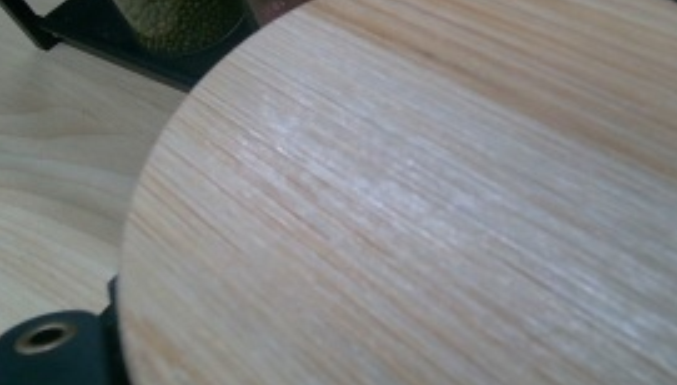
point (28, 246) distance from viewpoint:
10.2 in.
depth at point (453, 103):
3.0 in.
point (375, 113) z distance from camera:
3.1 in.
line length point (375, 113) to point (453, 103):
0.4 in.
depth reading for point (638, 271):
2.3 in.
